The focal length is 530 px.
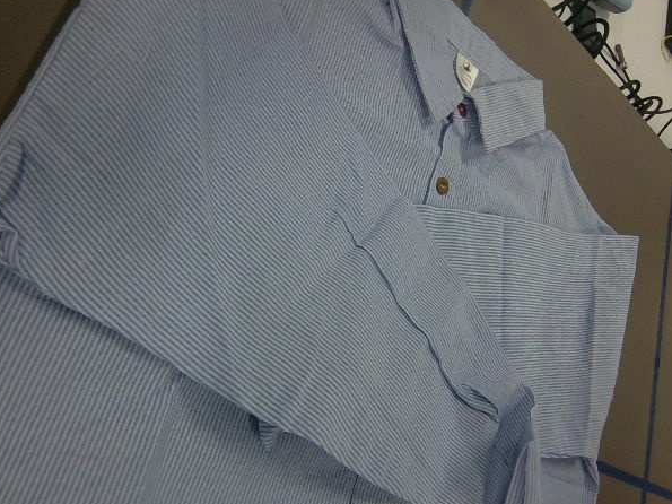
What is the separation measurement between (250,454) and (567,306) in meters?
0.33

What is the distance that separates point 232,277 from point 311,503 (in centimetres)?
13.9

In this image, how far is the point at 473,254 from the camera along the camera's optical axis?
0.40m

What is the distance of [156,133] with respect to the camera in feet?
0.88

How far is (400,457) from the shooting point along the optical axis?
1.070 ft

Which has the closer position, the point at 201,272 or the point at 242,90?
the point at 201,272

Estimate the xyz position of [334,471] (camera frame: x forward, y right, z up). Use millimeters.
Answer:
(314, -1, -132)

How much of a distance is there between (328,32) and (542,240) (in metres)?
0.25

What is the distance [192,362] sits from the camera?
259 mm

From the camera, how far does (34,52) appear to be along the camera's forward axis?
0.775 feet

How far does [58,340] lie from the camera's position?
9.00 inches

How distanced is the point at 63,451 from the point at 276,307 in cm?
12.1

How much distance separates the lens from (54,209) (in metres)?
0.23

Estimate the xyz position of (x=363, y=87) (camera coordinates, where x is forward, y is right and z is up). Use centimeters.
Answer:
(35.8, 1.8, 11.1)

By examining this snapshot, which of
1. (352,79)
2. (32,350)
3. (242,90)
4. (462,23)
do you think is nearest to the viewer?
(32,350)

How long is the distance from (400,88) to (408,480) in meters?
0.27

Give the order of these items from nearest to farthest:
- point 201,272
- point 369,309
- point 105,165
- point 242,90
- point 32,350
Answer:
point 32,350 → point 105,165 → point 201,272 → point 242,90 → point 369,309

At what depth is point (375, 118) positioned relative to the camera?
1.177 ft

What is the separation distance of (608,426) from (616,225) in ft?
0.68

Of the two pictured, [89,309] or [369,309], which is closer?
[89,309]

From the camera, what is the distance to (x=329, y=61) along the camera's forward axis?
0.34 metres

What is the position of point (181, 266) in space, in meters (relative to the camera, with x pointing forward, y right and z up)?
(0.265, -0.078, -0.007)
